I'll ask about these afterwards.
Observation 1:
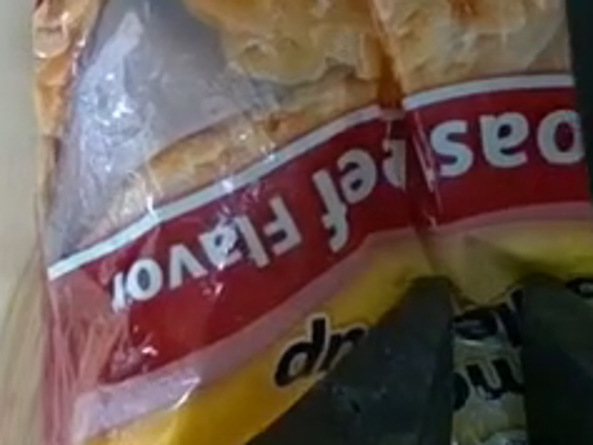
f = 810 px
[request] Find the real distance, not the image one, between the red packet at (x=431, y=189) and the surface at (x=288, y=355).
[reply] 2.6 cm
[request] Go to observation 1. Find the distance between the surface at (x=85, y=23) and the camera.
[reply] 10.0 cm
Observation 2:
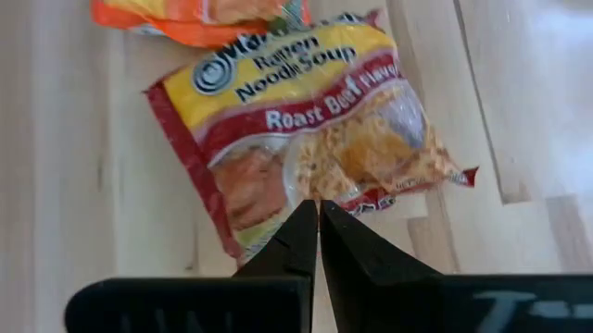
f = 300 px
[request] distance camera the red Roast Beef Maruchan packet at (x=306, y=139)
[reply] 14.3 cm
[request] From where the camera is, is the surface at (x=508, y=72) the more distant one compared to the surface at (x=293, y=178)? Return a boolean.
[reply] true
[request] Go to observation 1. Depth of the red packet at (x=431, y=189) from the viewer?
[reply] 9.8 cm
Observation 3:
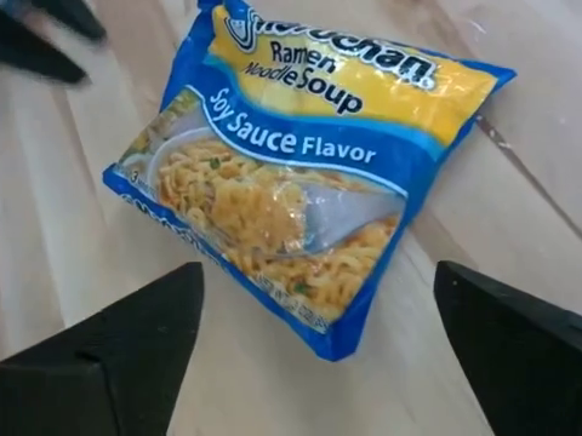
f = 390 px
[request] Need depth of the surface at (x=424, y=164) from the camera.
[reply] 13.4 cm
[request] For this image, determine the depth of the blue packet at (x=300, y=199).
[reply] 13.7 cm
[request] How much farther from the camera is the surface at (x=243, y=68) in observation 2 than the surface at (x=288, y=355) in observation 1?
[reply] 6.0 cm
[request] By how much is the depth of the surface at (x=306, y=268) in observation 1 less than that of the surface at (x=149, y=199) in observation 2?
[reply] 8.0 cm
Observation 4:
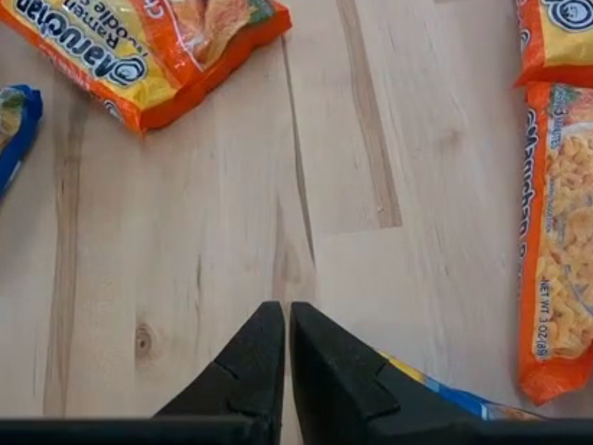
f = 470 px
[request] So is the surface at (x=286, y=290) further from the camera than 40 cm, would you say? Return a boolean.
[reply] false
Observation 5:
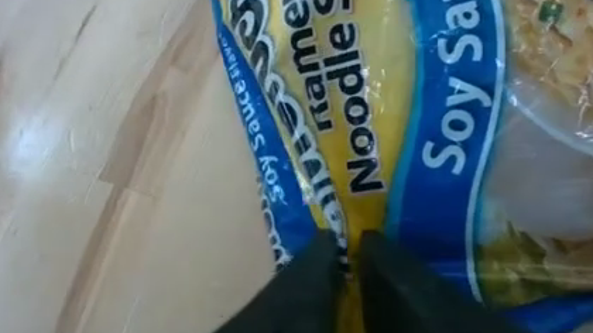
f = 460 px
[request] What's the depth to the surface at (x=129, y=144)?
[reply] 14.3 cm
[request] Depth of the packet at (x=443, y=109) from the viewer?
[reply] 9.4 cm
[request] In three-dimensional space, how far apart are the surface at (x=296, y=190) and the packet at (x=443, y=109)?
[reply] 3.8 cm
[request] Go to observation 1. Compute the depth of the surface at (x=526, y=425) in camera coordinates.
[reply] 9.5 cm
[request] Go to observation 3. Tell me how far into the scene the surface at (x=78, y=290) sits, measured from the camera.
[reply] 21.5 cm
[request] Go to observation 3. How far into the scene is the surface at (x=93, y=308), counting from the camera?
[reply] 20.7 cm
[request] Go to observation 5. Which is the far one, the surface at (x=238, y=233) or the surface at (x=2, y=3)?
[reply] the surface at (x=2, y=3)
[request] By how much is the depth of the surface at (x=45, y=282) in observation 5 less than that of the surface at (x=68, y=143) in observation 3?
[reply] 11.3 cm
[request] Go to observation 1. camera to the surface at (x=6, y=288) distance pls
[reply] 13.8 cm
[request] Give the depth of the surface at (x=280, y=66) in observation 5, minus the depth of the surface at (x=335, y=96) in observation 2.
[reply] -3.7 cm
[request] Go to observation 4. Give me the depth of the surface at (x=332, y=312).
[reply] 21.5 cm
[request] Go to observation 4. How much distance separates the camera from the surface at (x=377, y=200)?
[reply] 23.7 cm
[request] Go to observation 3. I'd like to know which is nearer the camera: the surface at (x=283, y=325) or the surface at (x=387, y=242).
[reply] the surface at (x=387, y=242)
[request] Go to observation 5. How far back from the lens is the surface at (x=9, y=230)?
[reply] 14.3 cm
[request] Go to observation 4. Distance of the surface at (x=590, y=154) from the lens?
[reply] 20.8 cm
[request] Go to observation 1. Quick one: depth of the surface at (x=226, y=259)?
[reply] 9.1 cm
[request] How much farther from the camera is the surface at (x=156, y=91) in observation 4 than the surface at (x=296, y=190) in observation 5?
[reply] 13.7 cm
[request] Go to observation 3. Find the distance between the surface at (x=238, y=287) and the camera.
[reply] 17.6 cm
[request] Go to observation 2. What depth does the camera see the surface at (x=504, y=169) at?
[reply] 17.7 cm
